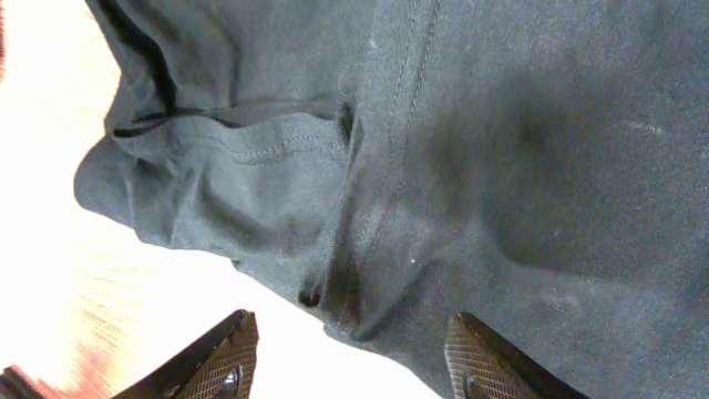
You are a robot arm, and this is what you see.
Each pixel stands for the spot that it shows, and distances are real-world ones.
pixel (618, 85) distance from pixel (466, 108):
46 millimeters
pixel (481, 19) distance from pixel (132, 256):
266 millimeters
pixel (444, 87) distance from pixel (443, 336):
96 millimeters
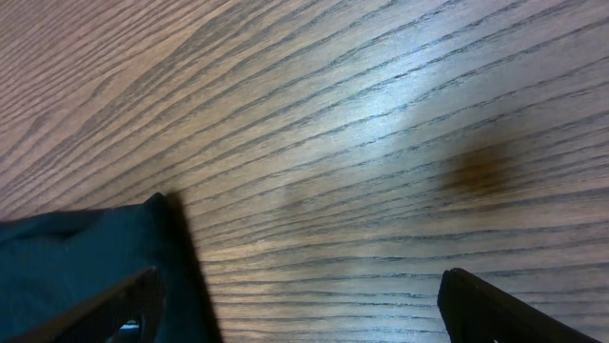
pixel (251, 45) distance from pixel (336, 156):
70 millimeters
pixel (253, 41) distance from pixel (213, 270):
130 millimeters
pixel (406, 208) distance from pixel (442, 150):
29 millimeters
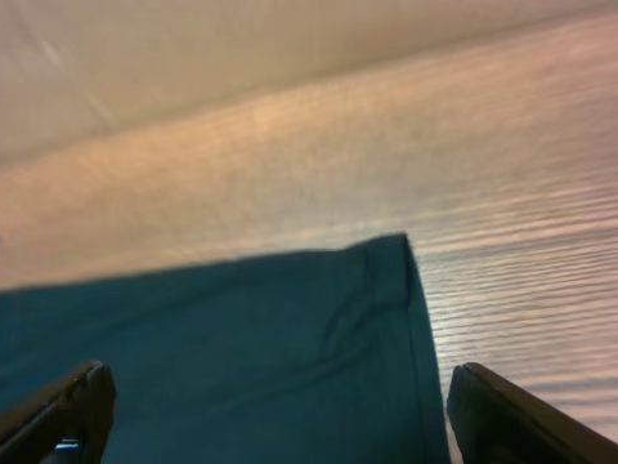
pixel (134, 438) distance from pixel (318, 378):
131 millimeters
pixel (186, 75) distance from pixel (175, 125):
47 millimeters
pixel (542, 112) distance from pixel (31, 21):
367 millimeters
